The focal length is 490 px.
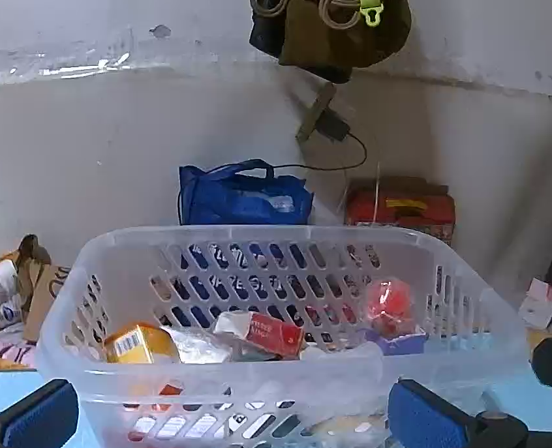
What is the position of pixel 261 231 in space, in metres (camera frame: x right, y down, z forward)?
(-0.012, 0.006, 0.389)

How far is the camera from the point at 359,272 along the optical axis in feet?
1.345

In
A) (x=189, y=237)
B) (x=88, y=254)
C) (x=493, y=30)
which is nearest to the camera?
(x=88, y=254)

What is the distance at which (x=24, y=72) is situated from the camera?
2.886 ft

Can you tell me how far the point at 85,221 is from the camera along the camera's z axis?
3.323ft

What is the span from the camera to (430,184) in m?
1.132

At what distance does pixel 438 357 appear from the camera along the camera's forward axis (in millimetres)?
234

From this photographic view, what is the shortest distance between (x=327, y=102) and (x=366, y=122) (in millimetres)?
115

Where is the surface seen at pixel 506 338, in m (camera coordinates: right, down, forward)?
(0.138, 0.064, 0.261)

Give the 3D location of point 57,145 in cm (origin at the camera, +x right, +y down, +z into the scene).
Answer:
(-45.6, -17.5, 94.4)

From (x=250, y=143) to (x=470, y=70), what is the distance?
1.808ft

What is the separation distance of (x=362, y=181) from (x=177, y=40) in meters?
0.508

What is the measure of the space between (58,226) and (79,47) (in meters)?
0.395

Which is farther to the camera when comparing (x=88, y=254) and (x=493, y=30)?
(x=493, y=30)

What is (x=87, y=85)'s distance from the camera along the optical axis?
916mm

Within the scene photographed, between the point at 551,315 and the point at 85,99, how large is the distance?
1.224 metres

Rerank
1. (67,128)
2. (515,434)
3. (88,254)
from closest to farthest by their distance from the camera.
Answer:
1. (515,434)
2. (88,254)
3. (67,128)

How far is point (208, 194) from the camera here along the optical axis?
3.106 feet

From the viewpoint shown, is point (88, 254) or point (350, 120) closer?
point (88, 254)

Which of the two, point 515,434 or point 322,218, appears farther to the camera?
point 322,218

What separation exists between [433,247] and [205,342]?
0.651ft

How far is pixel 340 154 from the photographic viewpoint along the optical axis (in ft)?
3.473

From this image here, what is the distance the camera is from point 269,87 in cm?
99.3
